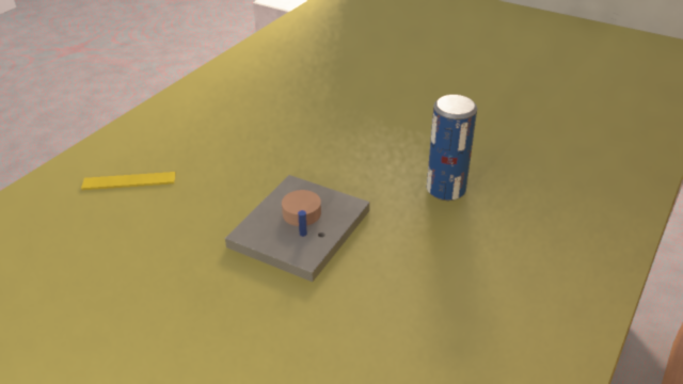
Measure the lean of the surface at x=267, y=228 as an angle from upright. 90°
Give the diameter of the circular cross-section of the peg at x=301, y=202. 1.9 inches
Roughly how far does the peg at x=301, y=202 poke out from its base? 0.7 inches
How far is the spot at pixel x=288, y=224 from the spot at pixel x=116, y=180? 10.4 inches
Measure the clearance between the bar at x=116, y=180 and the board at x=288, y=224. 5.5 inches
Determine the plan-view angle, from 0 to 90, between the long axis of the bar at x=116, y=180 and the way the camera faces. 84°
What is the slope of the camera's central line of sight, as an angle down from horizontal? 38°
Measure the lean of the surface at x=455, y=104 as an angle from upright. 90°
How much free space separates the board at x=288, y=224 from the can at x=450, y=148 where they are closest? 3.4 inches
